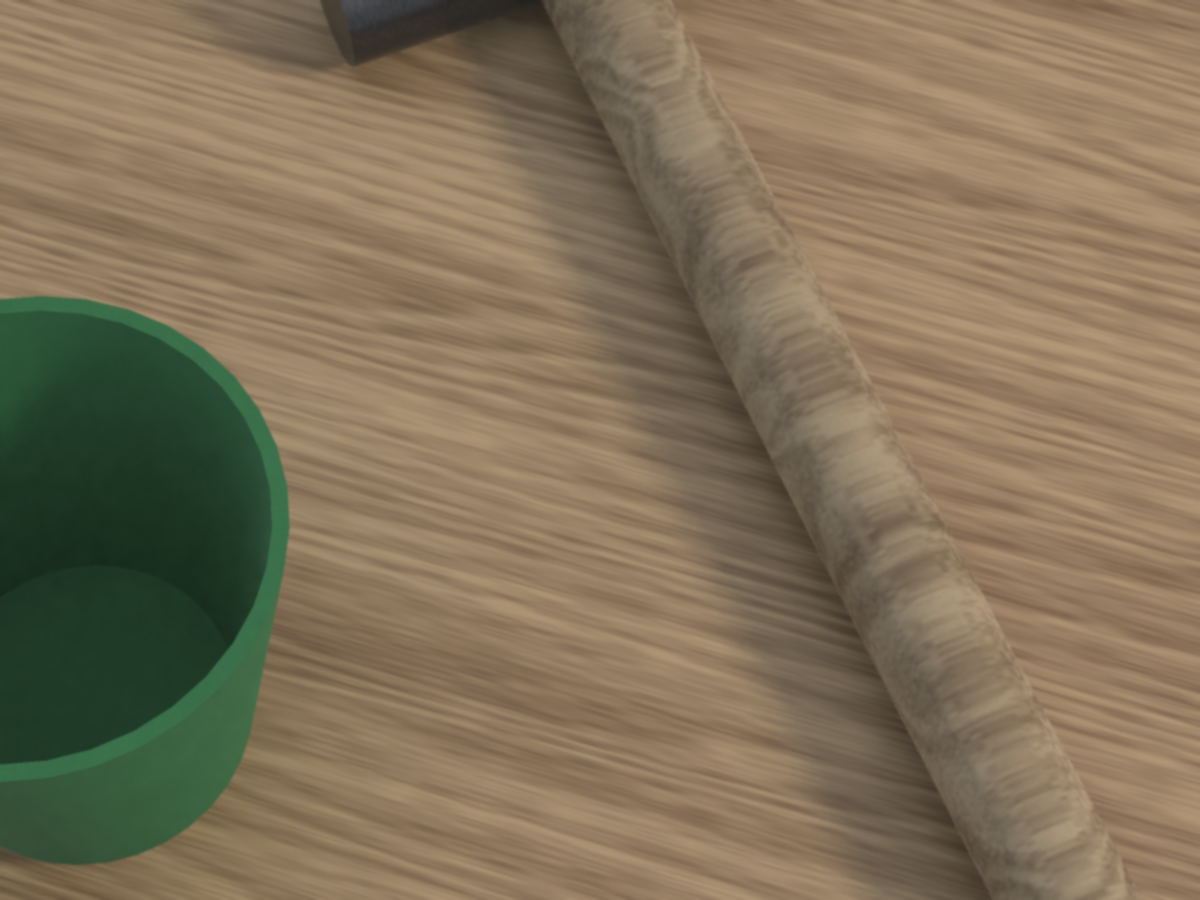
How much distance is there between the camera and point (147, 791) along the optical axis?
0.51 meters

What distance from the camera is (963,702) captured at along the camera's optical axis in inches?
21.50

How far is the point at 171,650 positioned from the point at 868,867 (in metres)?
0.14

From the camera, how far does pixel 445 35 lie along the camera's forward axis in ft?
2.08

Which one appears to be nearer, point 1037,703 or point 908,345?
point 1037,703

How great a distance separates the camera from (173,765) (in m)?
0.51

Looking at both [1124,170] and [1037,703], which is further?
[1124,170]

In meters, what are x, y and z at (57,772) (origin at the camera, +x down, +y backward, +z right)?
(0.052, -0.477, -0.088)

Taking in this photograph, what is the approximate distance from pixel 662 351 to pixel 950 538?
3.06 inches

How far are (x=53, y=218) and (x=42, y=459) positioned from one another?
87 millimetres

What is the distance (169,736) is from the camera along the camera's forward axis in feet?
1.59

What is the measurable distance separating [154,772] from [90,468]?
0.248 feet

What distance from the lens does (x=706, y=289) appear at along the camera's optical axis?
0.59 metres

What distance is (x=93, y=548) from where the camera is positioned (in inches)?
22.61

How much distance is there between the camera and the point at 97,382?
1.741 feet

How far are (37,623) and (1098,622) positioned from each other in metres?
0.21

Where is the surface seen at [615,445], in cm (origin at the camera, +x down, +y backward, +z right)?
(-0.1, -59.7, 0.3)

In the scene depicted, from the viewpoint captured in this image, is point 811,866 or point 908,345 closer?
point 811,866

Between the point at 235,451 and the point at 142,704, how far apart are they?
73 millimetres

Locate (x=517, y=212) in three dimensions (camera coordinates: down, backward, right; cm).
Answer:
(-5.0, -62.2, -1.8)

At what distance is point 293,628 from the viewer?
57.8cm
